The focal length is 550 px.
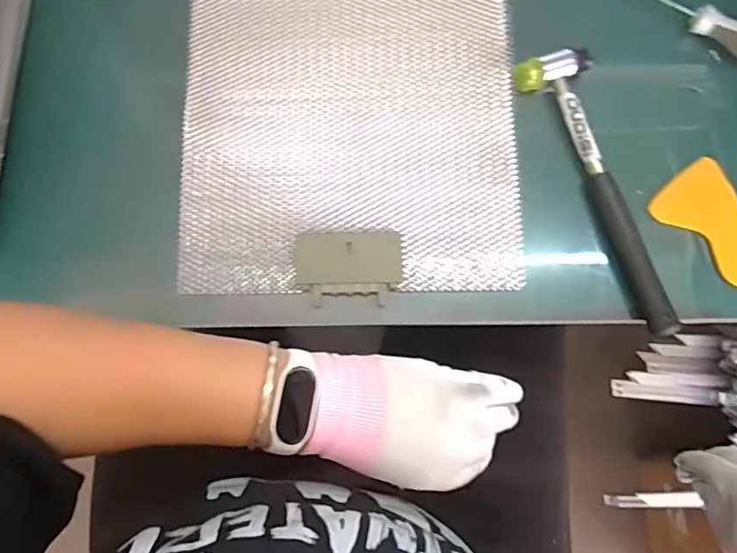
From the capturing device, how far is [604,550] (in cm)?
108.0

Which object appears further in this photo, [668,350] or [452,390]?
[668,350]

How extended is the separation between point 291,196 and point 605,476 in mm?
941

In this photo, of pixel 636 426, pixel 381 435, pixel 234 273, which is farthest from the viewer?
pixel 636 426

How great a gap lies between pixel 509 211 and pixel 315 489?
25.4 cm

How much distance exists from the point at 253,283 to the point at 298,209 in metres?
0.07

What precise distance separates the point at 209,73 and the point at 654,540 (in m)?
1.10

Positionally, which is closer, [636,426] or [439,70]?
[439,70]

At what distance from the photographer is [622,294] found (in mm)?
456

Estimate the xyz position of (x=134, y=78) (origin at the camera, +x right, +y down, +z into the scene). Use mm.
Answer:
(-405, -343, 920)

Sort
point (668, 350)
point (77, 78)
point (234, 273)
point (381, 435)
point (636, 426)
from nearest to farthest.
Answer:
point (381, 435)
point (234, 273)
point (668, 350)
point (77, 78)
point (636, 426)

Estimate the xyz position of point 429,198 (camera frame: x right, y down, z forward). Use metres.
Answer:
(0.050, -0.064, 0.452)

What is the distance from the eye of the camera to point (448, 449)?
35.5cm

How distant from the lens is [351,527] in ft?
0.96

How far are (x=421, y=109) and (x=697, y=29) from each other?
9.68 inches

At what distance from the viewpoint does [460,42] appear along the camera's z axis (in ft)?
1.55

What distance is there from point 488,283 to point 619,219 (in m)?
0.12

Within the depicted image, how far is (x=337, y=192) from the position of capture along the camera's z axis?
1.486 feet

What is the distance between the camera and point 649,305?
44.0cm

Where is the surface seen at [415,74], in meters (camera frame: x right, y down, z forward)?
(0.041, -0.175, 0.472)

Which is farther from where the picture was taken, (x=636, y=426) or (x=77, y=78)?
(x=636, y=426)

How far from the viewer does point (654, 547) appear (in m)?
1.06

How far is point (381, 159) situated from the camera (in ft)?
1.50
